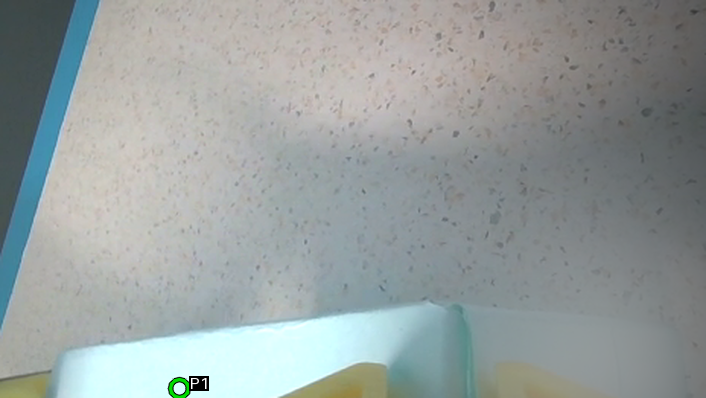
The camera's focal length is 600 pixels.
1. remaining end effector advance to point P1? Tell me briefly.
About 2.9 centimeters, forward only.
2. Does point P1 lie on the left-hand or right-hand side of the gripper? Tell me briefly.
Looks like left.
